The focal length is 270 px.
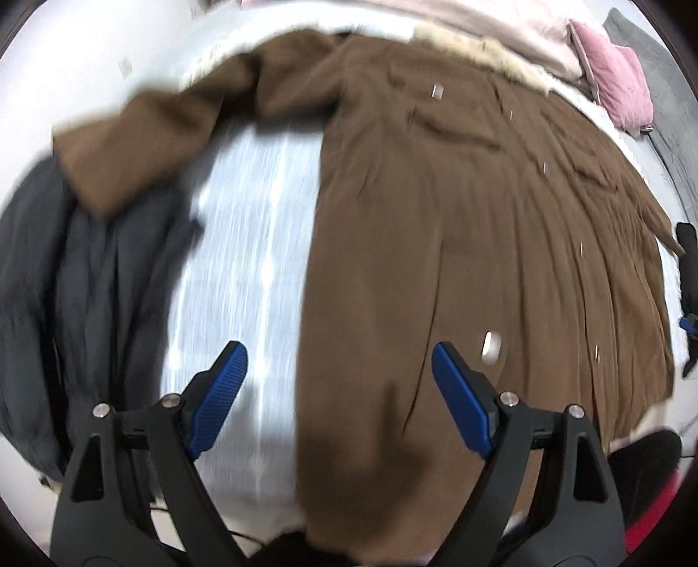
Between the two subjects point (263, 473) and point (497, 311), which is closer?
point (263, 473)

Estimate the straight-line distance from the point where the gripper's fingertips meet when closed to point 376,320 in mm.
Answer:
55

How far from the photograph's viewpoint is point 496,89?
28.0 centimetres

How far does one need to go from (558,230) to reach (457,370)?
0.804 ft

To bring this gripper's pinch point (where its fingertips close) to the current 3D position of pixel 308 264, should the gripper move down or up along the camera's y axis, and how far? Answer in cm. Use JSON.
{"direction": "up", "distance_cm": 4.5}

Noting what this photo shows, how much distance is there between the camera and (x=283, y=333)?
0.177m

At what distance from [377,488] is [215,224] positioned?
234mm

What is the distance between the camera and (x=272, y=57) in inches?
6.22

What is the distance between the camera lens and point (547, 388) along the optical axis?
167mm

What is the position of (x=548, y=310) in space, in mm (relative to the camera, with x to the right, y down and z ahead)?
(186, 28, 189)

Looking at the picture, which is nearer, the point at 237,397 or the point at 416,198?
the point at 237,397

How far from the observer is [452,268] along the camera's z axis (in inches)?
7.71

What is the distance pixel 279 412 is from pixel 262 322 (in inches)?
2.49

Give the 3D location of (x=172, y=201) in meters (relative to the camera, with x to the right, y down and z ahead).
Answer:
(-0.131, -0.059, 0.169)

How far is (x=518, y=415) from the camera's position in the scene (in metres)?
0.062

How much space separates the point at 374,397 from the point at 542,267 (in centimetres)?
19.4

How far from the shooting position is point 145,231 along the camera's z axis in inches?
5.97

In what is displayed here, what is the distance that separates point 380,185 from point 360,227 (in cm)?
4.6

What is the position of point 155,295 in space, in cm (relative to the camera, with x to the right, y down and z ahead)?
(-13.6, 1.2, 15.9)

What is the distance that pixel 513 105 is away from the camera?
0.276 meters

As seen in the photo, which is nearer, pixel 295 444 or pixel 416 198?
pixel 295 444

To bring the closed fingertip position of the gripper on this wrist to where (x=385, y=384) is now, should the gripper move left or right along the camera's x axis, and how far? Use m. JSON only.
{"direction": "right", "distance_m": 0.029}

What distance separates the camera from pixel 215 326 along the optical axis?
174 mm

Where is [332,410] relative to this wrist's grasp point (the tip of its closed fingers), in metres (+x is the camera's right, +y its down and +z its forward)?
(-0.007, 0.050, 0.029)

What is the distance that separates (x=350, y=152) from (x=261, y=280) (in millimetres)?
137
